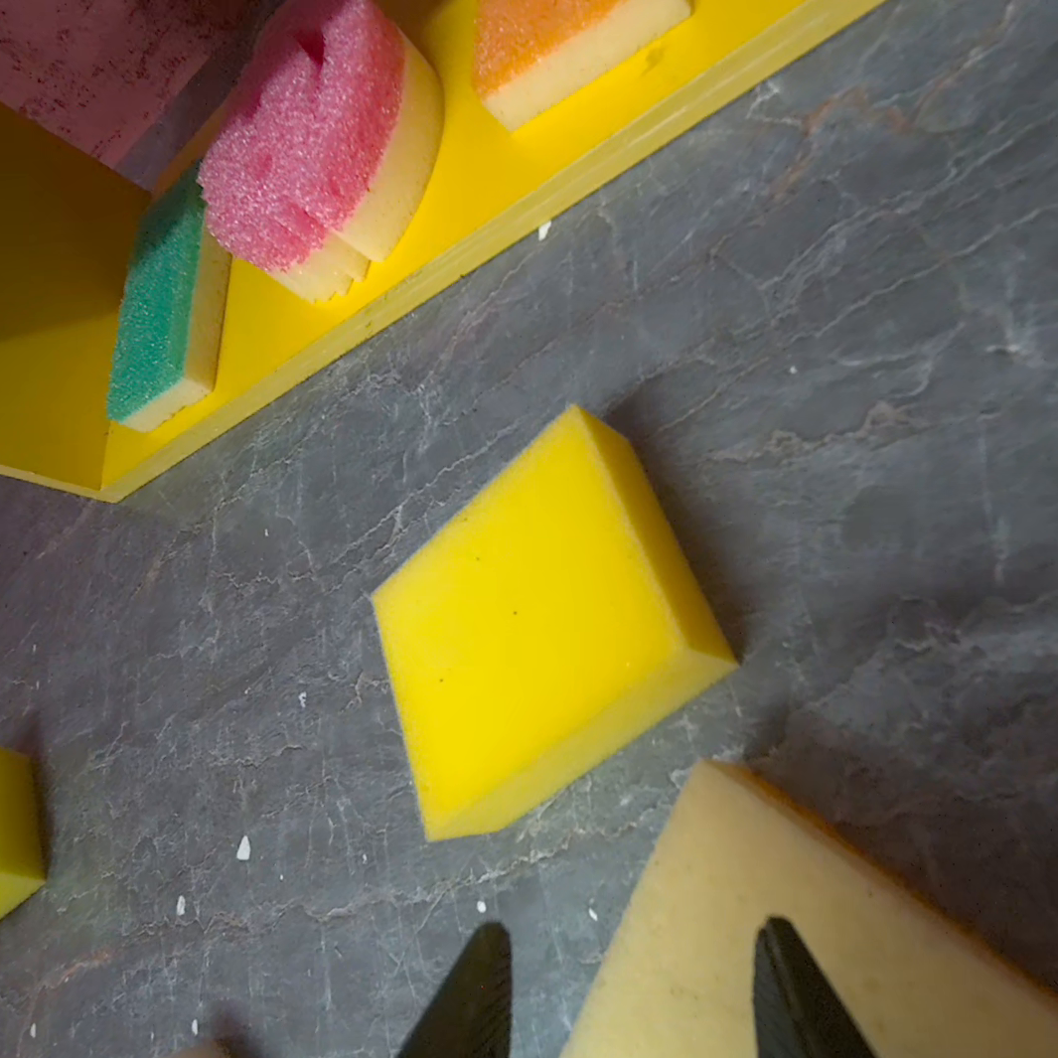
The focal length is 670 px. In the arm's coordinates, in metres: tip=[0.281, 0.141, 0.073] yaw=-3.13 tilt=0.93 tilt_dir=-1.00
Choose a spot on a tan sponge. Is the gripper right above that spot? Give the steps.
Tan sponge: pixel (917, 1031)
Where the gripper would land: (732, 916)
Gap right in the picture ~ 0.031 m
Gap up in the picture ~ -0.013 m
Picture right, in the arm's axes = (cos(yaw), sin(yaw)) = (cos(-3.13), sin(-3.13)) = (-1.000, -0.012)
Picture up, in the arm's axes = (-sin(yaw), cos(yaw)) = (0.012, -1.000)
Move = gap right * picture right + gap up * picture up = 0.031 * (-1.000, -0.012) + (-0.013) * (0.012, -1.000) = (-0.031, 0.013) m
Target = tip + move = (0.281, 0.141) + (-0.031, 0.013) = (0.250, 0.154) m
Length of the move = sqrt((-0.031)**2 + 0.013**2) = 0.034 m
Lined up (within 0.02 m)? 0.034 >= 0.02, so no
